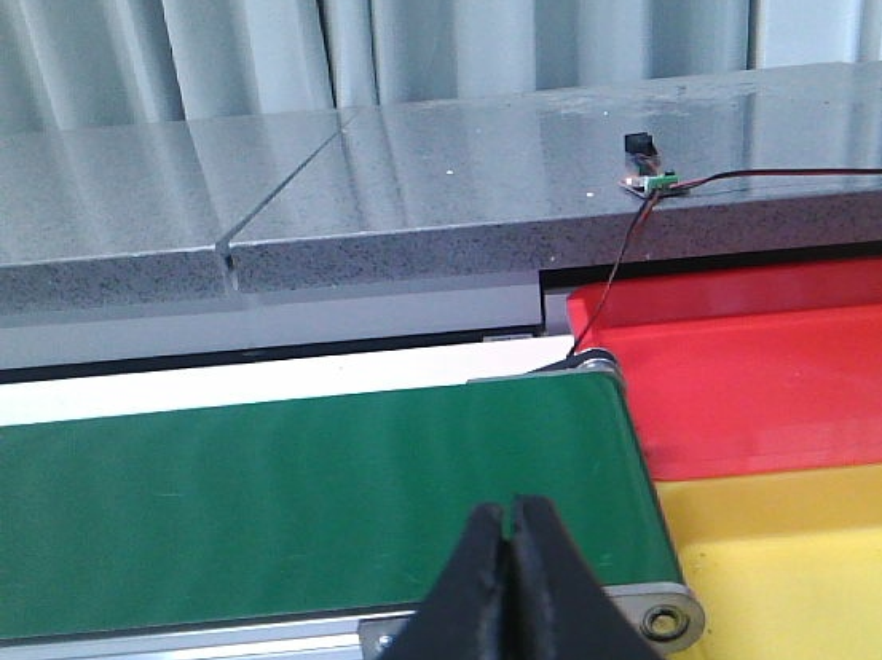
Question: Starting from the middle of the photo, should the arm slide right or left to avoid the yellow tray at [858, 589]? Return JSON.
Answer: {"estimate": "left"}

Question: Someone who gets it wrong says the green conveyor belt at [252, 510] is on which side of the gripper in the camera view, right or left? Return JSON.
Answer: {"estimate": "right"}

